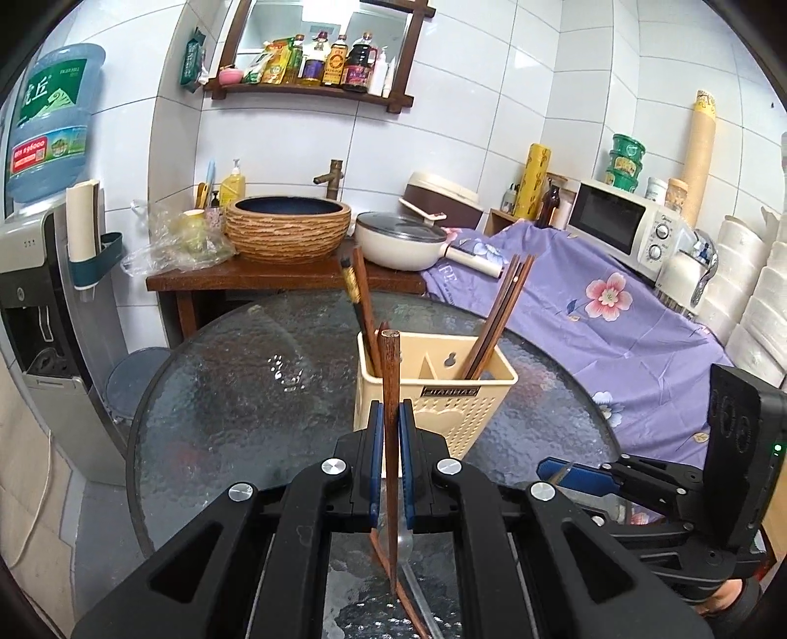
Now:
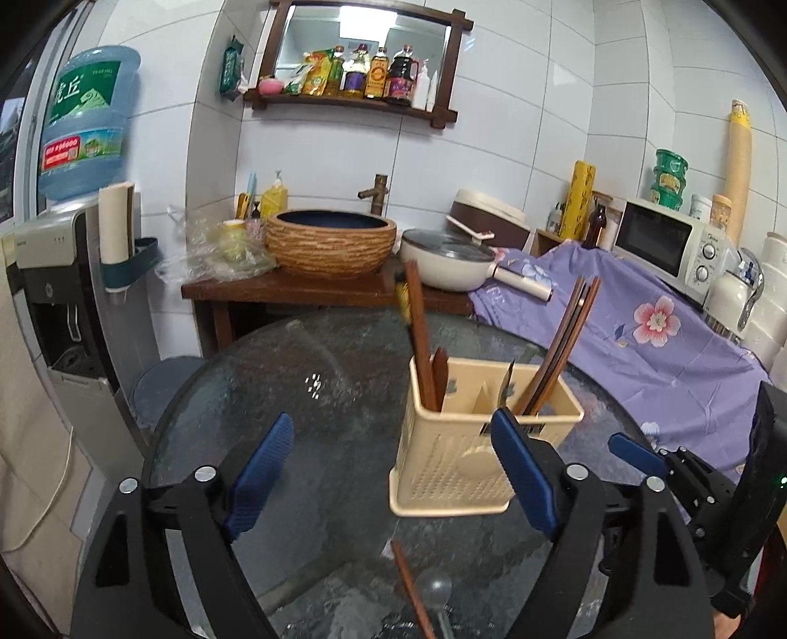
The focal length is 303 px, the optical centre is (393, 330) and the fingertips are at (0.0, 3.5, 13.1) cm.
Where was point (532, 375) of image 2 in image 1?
[471, 345]
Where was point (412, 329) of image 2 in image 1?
[360, 306]
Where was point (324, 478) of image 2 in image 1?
[291, 448]
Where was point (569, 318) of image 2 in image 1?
[505, 293]
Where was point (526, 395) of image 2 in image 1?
[466, 363]
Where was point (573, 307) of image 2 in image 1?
[508, 284]
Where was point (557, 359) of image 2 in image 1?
[494, 329]
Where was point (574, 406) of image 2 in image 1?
[509, 372]
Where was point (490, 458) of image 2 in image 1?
[433, 418]
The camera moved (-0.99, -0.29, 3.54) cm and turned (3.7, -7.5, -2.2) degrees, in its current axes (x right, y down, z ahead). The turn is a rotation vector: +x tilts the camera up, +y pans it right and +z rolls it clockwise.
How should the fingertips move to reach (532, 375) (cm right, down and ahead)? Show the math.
Same point in image 1: (471, 345)
Lens distortion: too large to triangulate
Depth ≈ 26.5 cm
Right of the camera ≈ 13.3 cm
Down from the camera ≈ 4.3 cm
From the fingertips = (right, down, depth) − fingertips = (13.3, 4.3, 26.5) − (0.0, 3.5, 13.1) = (13.3, 0.8, 13.4) cm
Would closing now pinch that exact spot? no
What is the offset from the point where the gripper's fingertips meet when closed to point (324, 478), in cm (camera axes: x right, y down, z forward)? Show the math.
Same point in image 1: (291, 448)
Lens distortion: too large to triangulate
Depth ≈ 30.0 cm
Right of the camera ≈ -7.5 cm
Down from the camera ≈ 16.3 cm
From the fingertips = (right, down, depth) − fingertips = (-7.5, 16.3, 30.0) − (0.0, 3.5, 13.1) = (-7.5, 12.8, 16.9) cm
Would closing now pinch that exact spot? no
